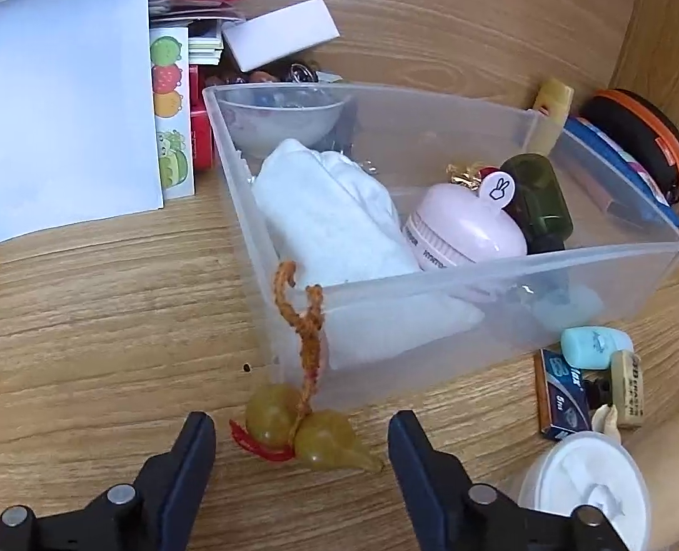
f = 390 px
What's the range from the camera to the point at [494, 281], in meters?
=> Close to 0.101 meters.
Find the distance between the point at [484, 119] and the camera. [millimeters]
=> Looks like 252 millimeters.
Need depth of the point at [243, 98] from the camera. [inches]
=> Close to 7.4 inches.
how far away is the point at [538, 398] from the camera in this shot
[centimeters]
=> 15.9 centimeters or so.
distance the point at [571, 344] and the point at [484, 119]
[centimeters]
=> Approximately 17.0 centimeters.
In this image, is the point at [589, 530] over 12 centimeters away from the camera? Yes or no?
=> no
